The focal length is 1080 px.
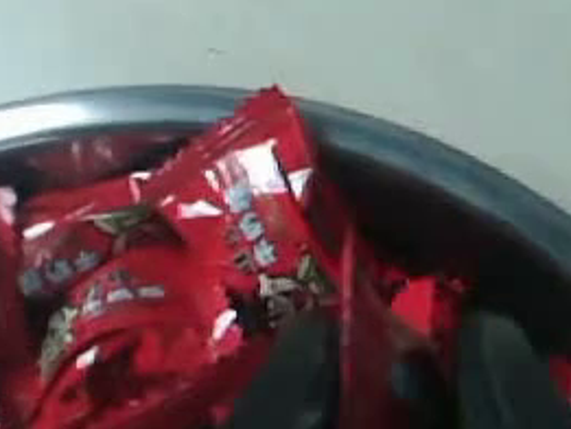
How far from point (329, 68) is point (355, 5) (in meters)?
0.015

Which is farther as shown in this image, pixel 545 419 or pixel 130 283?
pixel 130 283

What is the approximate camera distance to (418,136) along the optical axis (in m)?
0.172

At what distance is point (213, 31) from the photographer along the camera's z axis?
0.228 meters

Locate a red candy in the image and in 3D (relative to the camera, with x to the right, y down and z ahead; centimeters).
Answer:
(362, 318), at (0.8, 1.0, 10.7)

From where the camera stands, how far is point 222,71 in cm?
22.6

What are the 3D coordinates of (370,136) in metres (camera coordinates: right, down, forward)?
(0.014, -0.012, 0.172)

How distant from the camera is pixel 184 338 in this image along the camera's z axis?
174 millimetres

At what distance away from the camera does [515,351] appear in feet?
0.346

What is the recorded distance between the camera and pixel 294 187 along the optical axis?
0.558 ft

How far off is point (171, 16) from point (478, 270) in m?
0.095

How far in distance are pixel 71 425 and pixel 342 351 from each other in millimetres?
85

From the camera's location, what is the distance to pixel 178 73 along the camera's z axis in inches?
8.97

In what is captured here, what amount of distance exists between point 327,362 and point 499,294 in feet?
0.250

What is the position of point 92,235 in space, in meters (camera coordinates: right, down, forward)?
(-0.032, 0.003, 0.189)

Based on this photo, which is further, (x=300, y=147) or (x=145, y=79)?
(x=145, y=79)

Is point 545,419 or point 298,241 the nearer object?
point 545,419

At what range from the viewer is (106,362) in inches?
6.96
